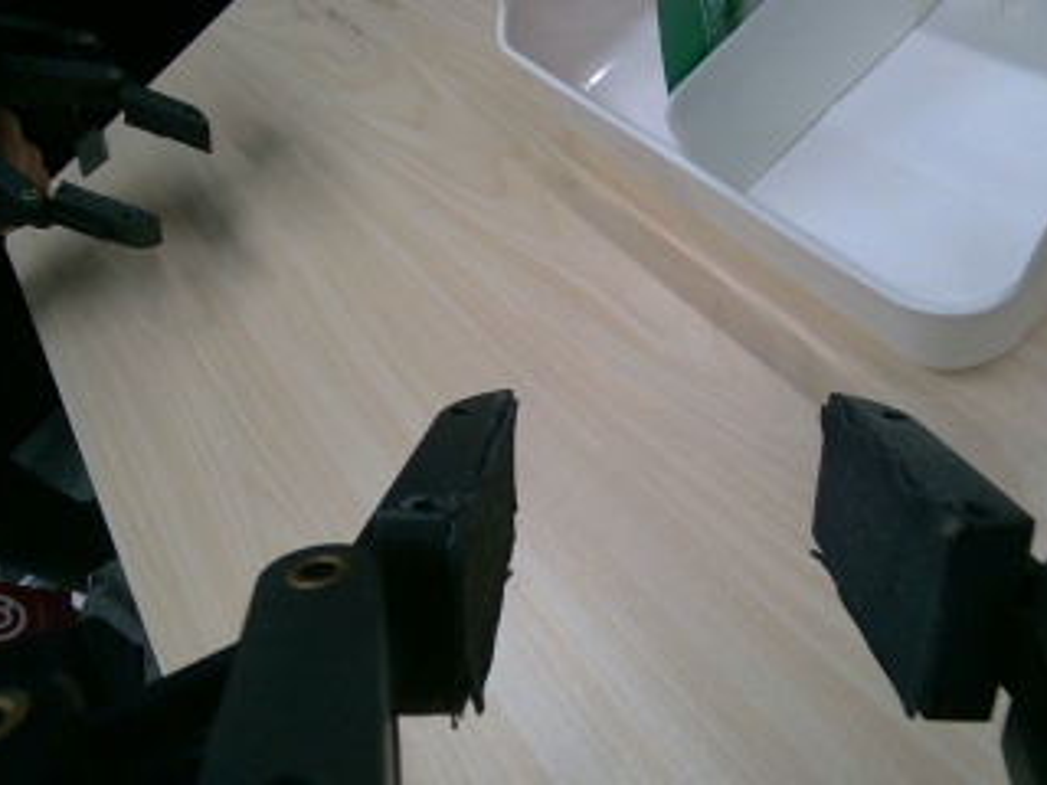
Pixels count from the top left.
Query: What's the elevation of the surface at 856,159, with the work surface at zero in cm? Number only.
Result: 0.0
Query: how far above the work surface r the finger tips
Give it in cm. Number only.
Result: 11.5
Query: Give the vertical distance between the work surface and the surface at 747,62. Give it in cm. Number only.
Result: 5.3
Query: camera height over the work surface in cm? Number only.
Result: 21.5
